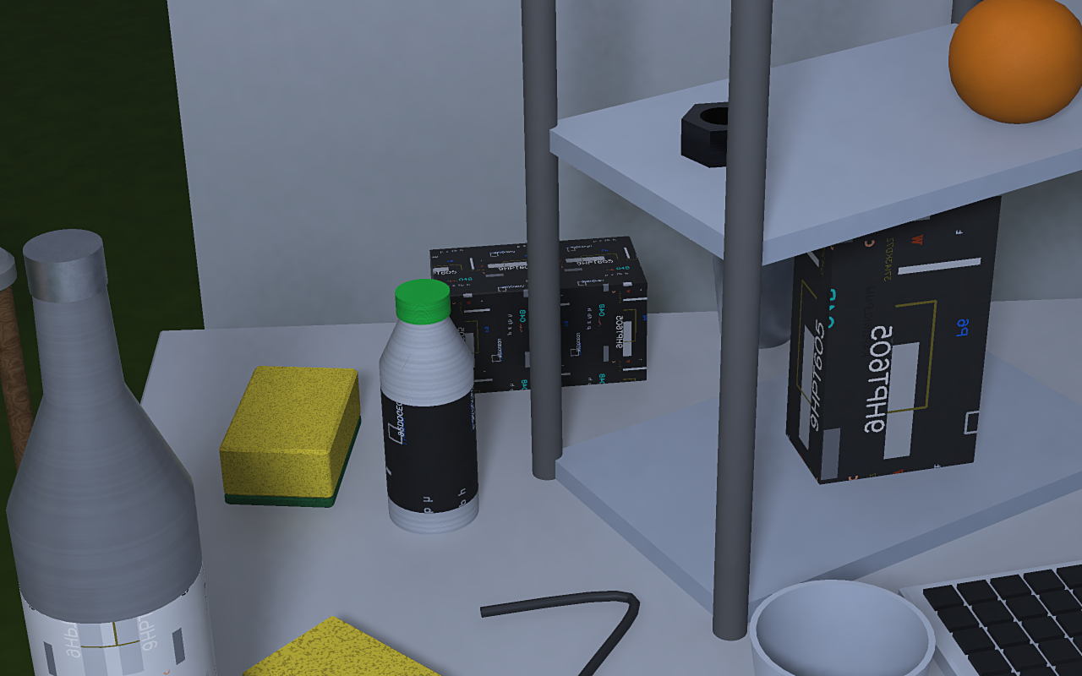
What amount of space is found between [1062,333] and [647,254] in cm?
39.8

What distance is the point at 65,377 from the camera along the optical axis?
749 mm

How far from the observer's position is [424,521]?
109.1cm

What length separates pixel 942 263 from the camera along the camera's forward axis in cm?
105.8

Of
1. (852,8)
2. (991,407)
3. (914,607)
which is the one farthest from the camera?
(852,8)

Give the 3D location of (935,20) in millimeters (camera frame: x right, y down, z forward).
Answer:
(307, -247, 1499)

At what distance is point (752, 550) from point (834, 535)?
0.159 ft

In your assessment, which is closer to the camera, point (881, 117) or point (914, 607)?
point (914, 607)

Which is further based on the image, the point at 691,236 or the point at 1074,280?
the point at 1074,280

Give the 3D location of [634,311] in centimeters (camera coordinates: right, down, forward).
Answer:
(5.9, -1.7, 122.1)

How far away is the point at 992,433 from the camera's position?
3.796 feet

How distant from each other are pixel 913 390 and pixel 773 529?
11.5cm

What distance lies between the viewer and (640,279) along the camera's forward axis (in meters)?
1.215

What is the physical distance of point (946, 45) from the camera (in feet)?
3.753

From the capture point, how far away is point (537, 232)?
42.01 inches

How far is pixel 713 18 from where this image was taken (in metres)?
1.490

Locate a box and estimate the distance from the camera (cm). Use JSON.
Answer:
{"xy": [587, 311], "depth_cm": 121.7}

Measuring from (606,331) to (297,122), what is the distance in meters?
0.409
